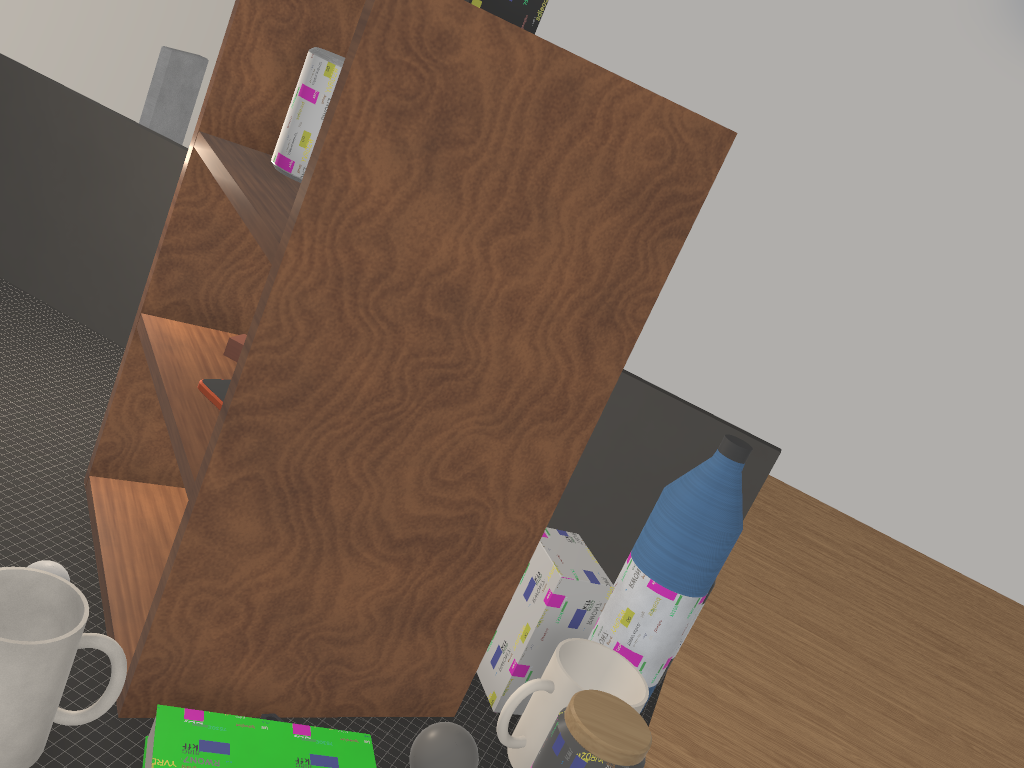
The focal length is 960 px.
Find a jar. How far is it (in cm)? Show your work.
Location: (596, 735)
Opposite edges: (551, 729), (648, 729)
Span in the image = 648 - 551 = 97 px
Real span ≈ 7.7 cm
Depth = focal length · real span / span in the image = 960 · 7.7 / 97 = 76.2 cm
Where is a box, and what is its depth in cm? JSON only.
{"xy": [544, 615], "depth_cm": 88.7}
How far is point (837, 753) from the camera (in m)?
2.81
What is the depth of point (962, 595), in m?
4.70
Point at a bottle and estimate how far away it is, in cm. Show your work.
Location: (675, 562)
Opposite edges: (634, 545), (710, 587)
Span in the image = √((710 - 634)² + (587 - 545)²) = 87 px
Real span ≈ 8.5 cm
Depth = focal length · real span / span in the image = 960 · 8.5 / 87 = 93.8 cm
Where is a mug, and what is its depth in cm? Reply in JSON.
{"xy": [44, 662], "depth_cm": 61.0}
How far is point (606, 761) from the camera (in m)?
0.72
